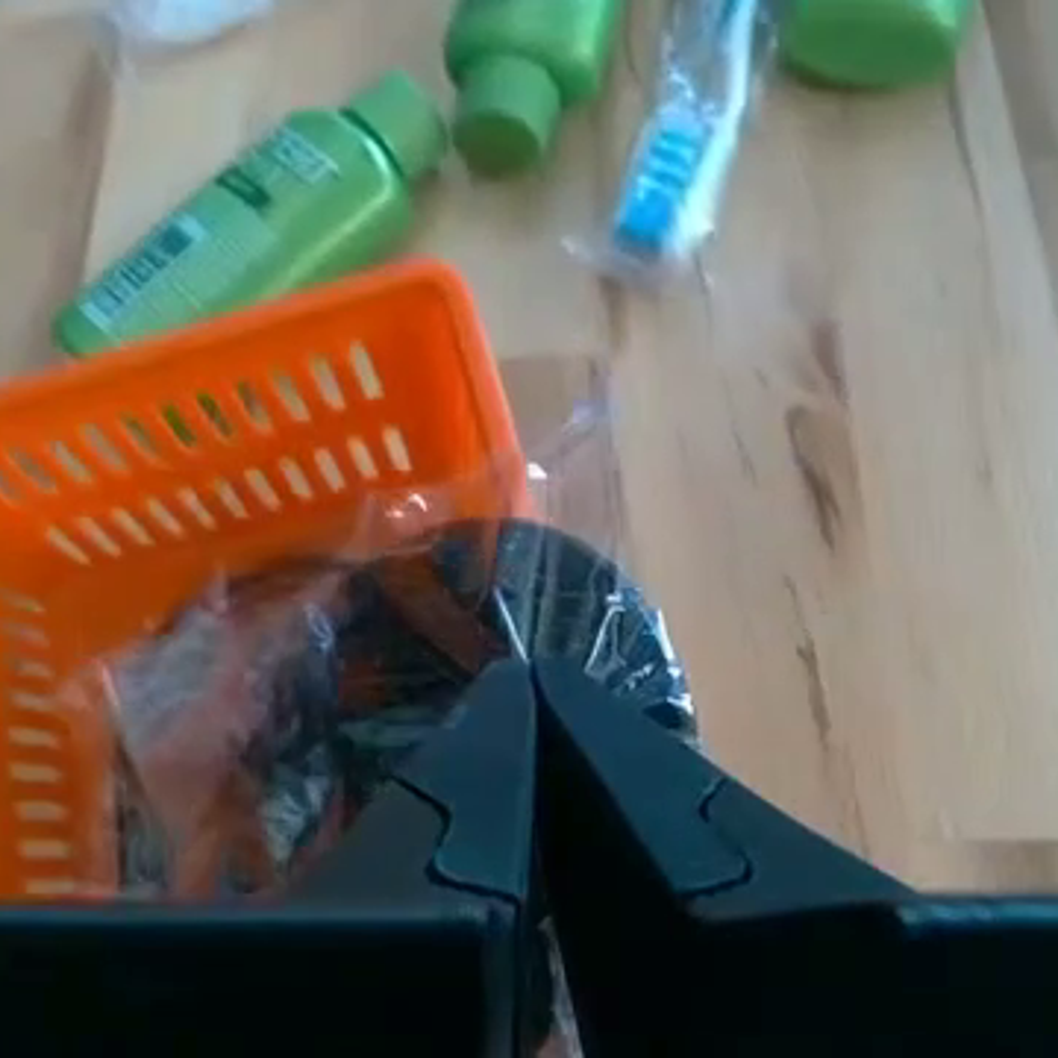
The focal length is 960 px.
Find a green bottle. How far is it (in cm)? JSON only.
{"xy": [298, 216], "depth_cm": 20.3}
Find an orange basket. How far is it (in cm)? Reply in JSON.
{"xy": [36, 509], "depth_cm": 16.9}
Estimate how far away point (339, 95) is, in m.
0.244
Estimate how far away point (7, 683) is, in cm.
17.2
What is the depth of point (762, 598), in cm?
18.5
